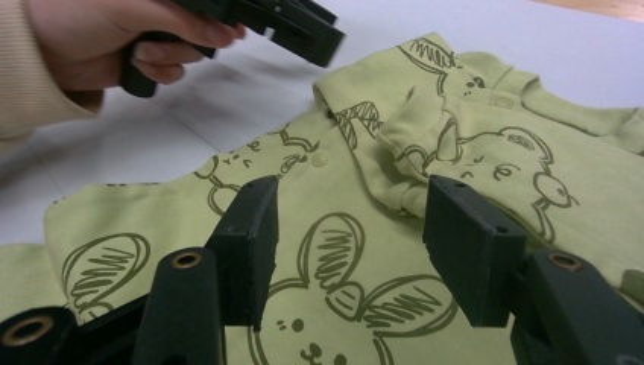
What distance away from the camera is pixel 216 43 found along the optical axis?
0.207 meters

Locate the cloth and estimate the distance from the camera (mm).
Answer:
[485, 166], 155 mm

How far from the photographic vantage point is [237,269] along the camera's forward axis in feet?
0.235

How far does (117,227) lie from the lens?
0.173 metres

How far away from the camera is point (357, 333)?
14.4 cm

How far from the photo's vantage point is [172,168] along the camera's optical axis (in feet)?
0.740

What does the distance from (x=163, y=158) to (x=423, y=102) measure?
0.582ft

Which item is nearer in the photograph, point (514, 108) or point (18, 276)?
point (18, 276)

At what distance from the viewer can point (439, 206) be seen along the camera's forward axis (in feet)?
0.304

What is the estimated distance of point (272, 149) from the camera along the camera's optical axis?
0.213 meters

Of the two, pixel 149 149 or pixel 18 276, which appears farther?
pixel 149 149

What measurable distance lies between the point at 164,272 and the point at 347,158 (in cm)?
14.5

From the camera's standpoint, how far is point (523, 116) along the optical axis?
0.636 feet

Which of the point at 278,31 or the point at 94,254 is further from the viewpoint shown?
the point at 278,31

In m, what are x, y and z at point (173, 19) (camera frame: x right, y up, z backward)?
(-0.086, 0.095, -0.191)

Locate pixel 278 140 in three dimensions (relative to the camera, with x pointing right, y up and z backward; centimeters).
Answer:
(-2.8, 2.7, -21.6)

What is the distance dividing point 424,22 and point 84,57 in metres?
0.272

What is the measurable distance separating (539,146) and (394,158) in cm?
7.5
